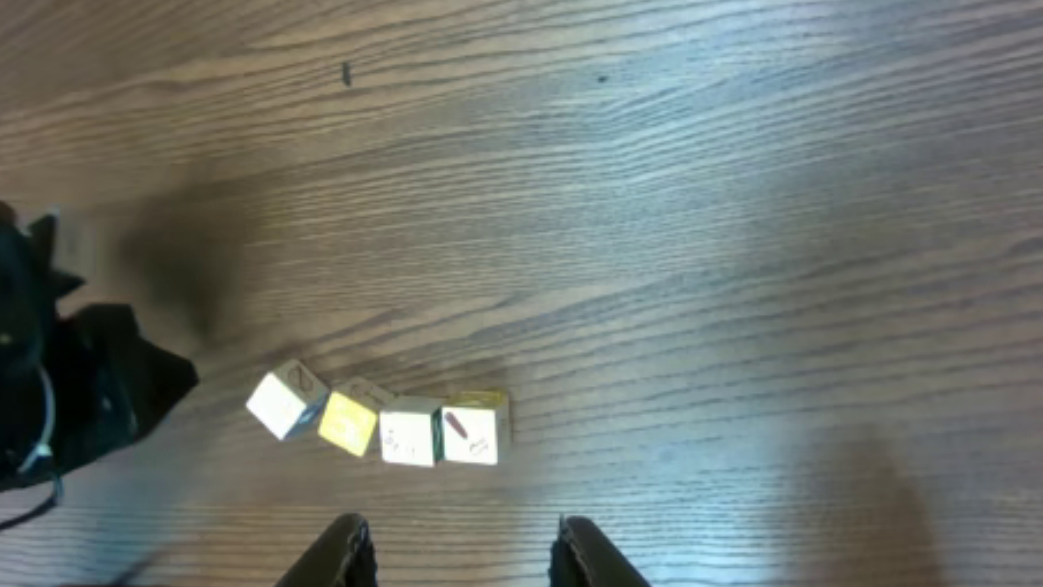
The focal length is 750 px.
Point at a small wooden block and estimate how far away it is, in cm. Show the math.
Location: (477, 410)
Opposite edges: (440, 428), (507, 428)
Size in pixels = 507 - 440 = 67 px
Physical size ~ 3.6 cm
Depth = focal length * physical size / size in pixels = 750 * 3.6 / 67 = 40.3 cm
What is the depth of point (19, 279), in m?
0.316
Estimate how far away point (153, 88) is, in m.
0.460
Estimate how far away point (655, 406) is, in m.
0.391
